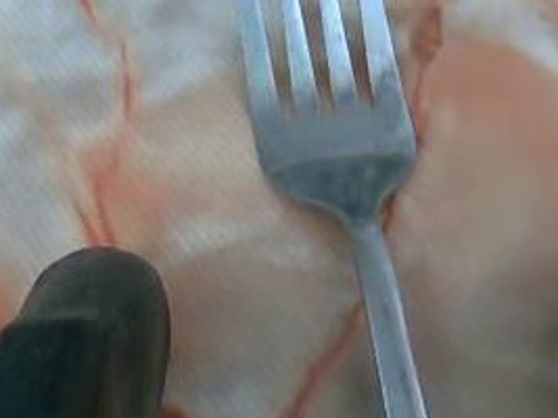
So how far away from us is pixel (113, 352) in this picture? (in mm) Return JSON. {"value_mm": 77}
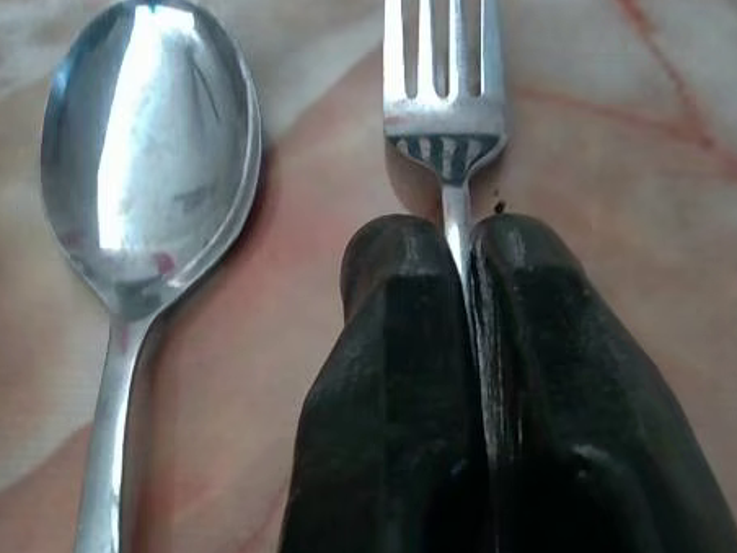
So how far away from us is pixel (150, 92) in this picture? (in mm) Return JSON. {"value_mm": 111}
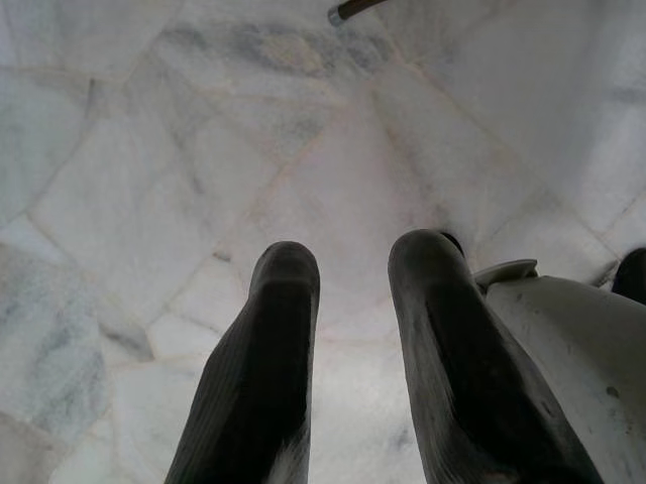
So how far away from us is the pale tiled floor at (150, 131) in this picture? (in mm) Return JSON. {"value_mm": 697}
